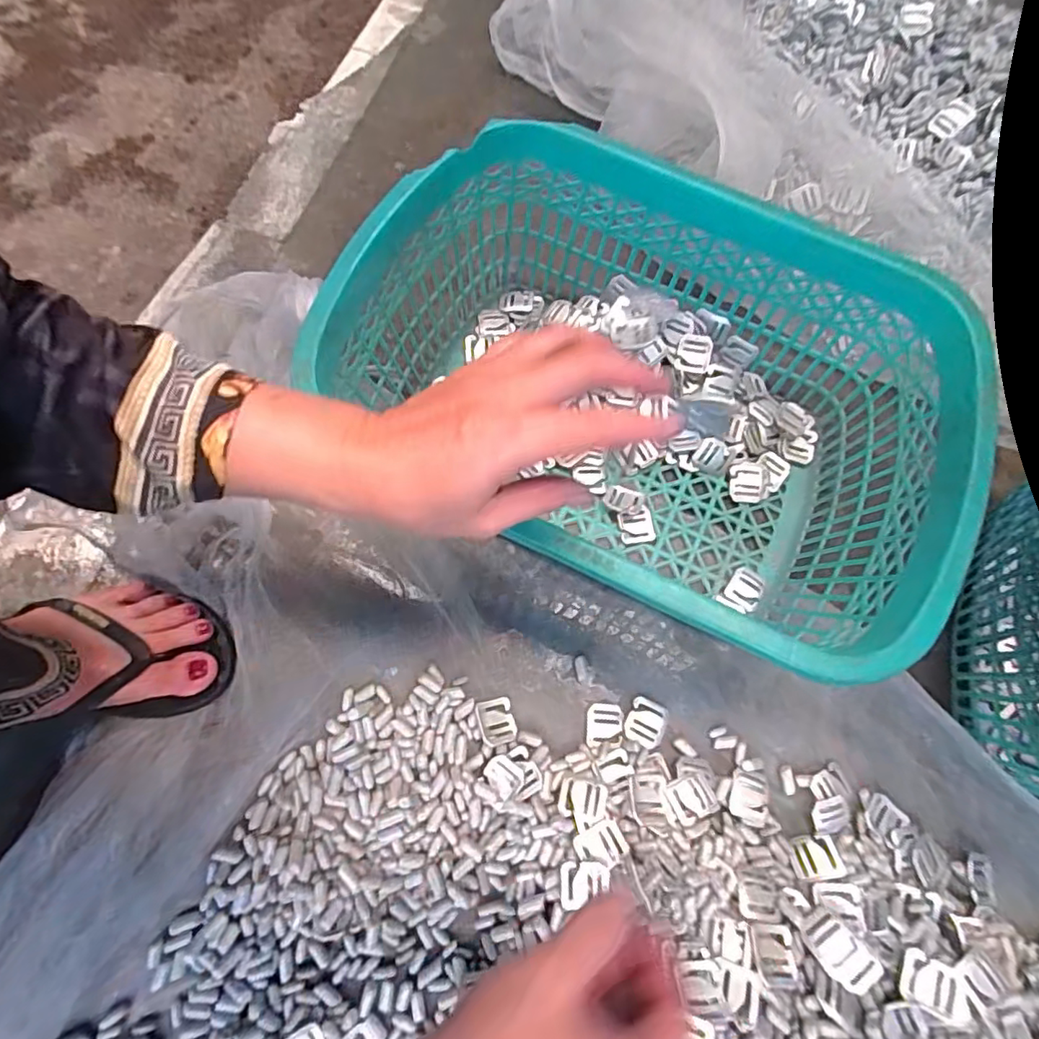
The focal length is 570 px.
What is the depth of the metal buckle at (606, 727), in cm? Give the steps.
Endpoints: (598, 703), (598, 745)
Actual size: about 3.4 cm
Size in pixels = 745 - 703 = 42 px
Distance from the camera = focal length * actual size / size in pixels = 570 * 3.4 / 42 = 46.1 cm
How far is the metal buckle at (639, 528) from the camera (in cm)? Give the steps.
Endpoints: (642, 505), (652, 543)
Actual size: about 3.5 cm
Size in pixels = sqrt((652 - 642)^2 + (543 - 505)^2) = 39 px
Distance from the camera = focal length * actual size / size in pixels = 570 * 3.5 / 39 = 51.2 cm
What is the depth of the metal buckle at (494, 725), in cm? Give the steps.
Endpoints: (488, 700), (501, 746)
Actual size: about 3.8 cm
Size in pixels = sqrt((501 - 488)^2 + (746 - 700)^2) = 48 px
Distance from the camera = focal length * actual size / size in pixels = 570 * 3.8 / 48 = 45.1 cm
